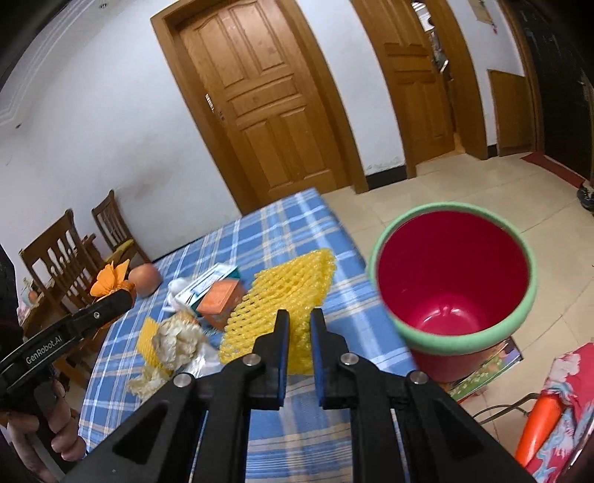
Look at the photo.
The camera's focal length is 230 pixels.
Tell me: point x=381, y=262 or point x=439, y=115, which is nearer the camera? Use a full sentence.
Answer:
Of point x=381, y=262 and point x=439, y=115, the lower depth value goes to point x=381, y=262.
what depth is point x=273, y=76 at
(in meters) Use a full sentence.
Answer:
As far as I can tell, point x=273, y=76 is 1.28 m from the camera.
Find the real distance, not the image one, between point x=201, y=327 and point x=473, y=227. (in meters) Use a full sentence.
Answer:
The distance from point x=201, y=327 to point x=473, y=227 is 0.44 m.
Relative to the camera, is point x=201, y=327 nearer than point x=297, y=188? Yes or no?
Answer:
yes
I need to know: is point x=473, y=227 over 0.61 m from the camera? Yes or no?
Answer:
no
